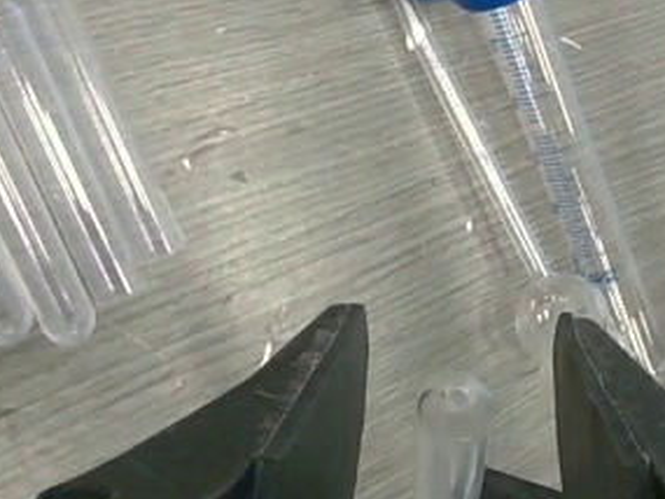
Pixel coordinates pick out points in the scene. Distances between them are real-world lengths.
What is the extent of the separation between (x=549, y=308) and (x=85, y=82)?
0.550ft

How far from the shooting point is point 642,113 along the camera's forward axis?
331 mm

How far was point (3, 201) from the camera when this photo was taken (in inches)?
8.90

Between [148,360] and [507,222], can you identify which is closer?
[148,360]

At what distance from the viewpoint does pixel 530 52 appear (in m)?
0.266

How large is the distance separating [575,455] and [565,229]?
0.191 meters

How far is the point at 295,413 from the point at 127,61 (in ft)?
0.525

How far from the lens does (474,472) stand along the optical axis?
187mm

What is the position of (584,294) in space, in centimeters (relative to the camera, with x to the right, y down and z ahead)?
(8.5, 1.5, 29.9)

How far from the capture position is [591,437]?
0.101 meters

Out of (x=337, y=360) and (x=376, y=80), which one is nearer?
(x=337, y=360)

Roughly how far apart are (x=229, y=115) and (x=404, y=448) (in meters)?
0.116

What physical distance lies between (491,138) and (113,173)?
4.87 inches

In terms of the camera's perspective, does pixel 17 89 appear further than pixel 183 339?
No

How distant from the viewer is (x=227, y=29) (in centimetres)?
25.1

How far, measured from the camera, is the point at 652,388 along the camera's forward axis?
104 mm

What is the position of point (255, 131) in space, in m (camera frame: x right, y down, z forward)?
(-0.020, -0.033, 0.257)

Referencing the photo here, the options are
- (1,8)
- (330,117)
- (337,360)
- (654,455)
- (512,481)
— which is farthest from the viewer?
(330,117)

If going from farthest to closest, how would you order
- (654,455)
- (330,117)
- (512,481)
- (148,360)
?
(330,117) > (148,360) > (512,481) > (654,455)

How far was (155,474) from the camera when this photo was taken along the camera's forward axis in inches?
3.33

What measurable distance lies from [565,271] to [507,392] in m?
0.047

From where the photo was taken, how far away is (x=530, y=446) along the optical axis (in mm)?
314

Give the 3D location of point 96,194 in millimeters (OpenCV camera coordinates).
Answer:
(-57, -14, 236)
